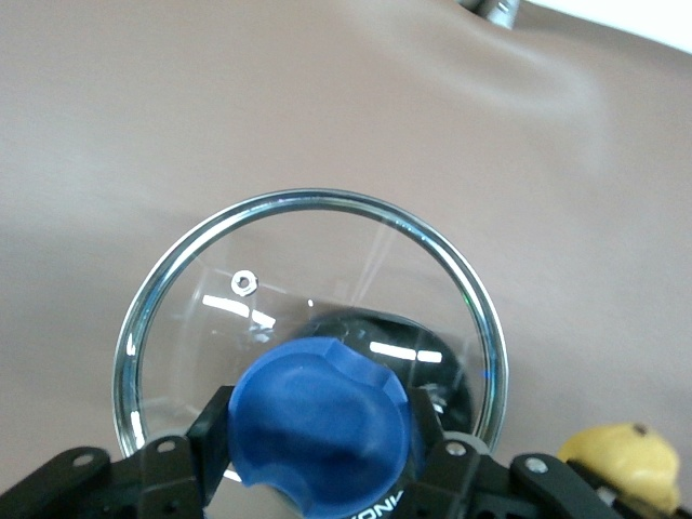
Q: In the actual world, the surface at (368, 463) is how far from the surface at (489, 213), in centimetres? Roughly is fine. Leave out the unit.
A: 33
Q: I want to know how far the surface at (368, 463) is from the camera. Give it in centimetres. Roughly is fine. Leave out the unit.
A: 13
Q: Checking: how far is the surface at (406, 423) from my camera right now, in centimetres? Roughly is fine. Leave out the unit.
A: 13
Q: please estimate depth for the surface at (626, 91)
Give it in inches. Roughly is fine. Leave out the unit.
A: 17
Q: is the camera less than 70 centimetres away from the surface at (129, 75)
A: yes
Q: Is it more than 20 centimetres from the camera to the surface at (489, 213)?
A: yes
